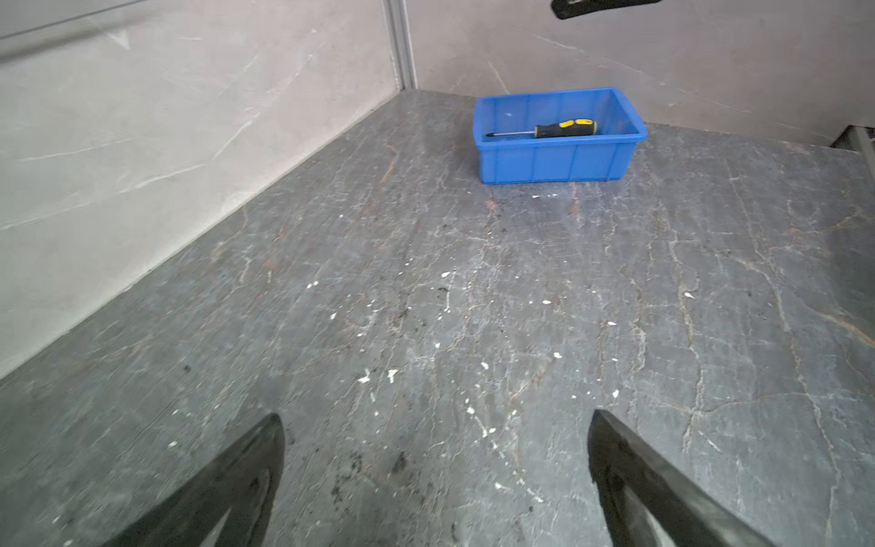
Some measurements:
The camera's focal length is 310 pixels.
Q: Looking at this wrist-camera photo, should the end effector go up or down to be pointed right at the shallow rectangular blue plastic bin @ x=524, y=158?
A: up
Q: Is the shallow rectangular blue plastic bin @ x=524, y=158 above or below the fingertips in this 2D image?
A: above
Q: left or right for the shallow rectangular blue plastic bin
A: right
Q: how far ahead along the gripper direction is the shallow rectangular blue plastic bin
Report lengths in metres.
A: 0.34 m
